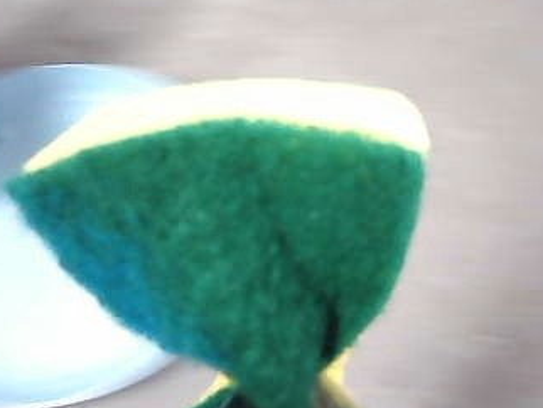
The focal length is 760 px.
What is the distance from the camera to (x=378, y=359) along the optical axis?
0.374 metres

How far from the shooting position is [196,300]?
0.360 ft

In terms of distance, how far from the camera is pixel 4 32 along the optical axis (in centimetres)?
47.9

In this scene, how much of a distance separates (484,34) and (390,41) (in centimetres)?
6.1

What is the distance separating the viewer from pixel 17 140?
430mm

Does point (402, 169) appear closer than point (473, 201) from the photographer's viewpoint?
Yes

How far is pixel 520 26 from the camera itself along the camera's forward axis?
492mm

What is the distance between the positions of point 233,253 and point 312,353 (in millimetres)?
19

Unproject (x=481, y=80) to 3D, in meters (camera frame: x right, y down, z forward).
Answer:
(0.129, -0.076, 0.469)

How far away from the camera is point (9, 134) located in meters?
0.430

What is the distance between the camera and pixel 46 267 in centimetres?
39.4

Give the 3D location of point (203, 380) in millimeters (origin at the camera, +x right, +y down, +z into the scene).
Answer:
(-34, 87, 370)

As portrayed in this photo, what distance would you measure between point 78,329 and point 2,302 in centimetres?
4.1

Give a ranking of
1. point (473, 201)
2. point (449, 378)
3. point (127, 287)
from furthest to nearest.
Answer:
point (473, 201) > point (449, 378) > point (127, 287)

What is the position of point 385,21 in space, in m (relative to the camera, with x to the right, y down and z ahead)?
(0.073, -0.117, 0.493)

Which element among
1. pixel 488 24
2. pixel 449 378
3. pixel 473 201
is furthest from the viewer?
pixel 488 24

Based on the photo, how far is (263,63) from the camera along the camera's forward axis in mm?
473

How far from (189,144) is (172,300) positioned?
2.3cm

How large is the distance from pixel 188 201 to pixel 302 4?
409mm

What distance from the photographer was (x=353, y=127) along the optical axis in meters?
0.122

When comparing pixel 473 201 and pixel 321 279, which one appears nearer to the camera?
pixel 321 279

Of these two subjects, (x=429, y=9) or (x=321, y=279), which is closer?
(x=321, y=279)
